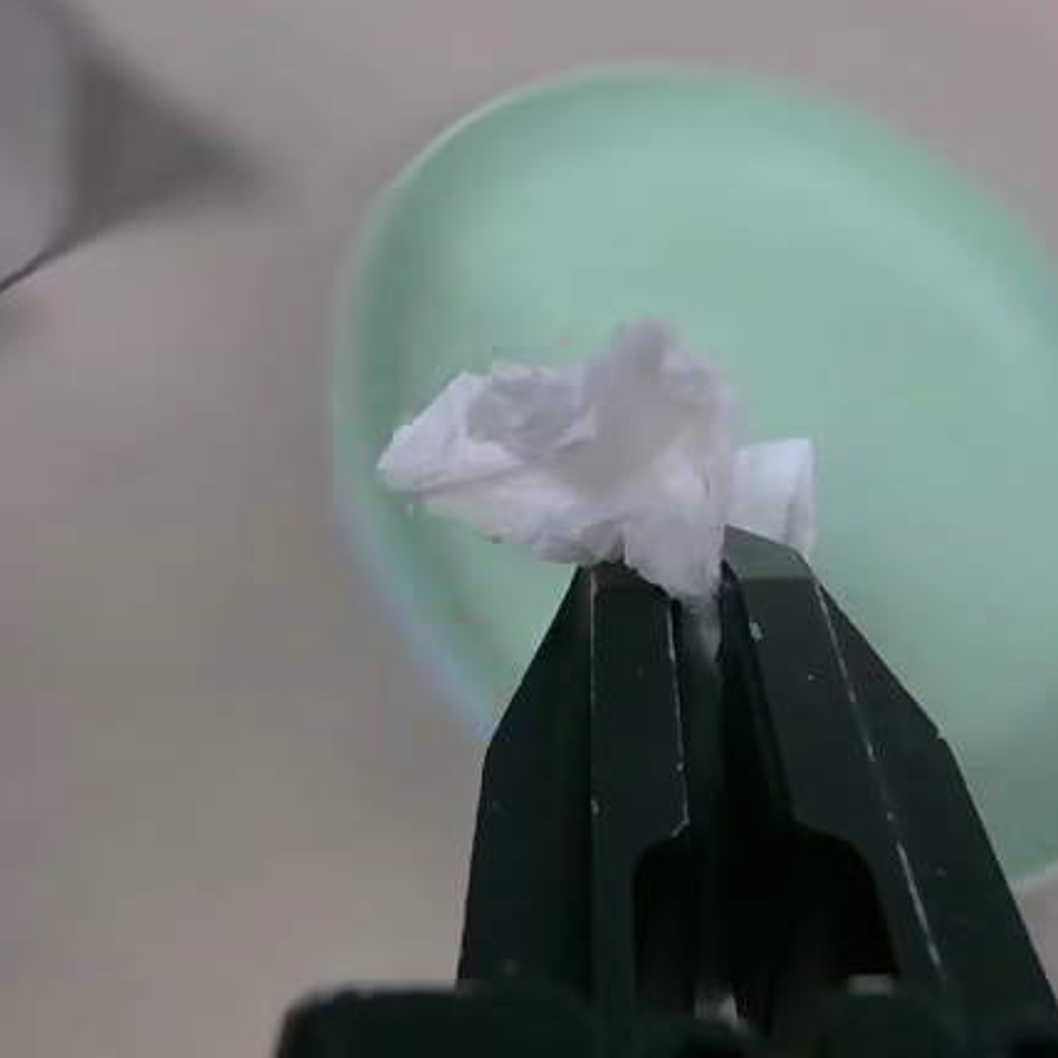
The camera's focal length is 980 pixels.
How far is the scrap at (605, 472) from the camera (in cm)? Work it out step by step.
Actual size ≈ 2.3 cm
Edges: (568, 563), (665, 327)
Apparent size = sqrt((665 - 568)^2 + (563 - 327)^2) = 255 px
Depth = focal length * actual size / apparent size = 980 * 2.3 / 255 = 8.8 cm
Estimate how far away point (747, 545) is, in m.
0.08
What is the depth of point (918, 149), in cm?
27.5
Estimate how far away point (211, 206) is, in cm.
21.1
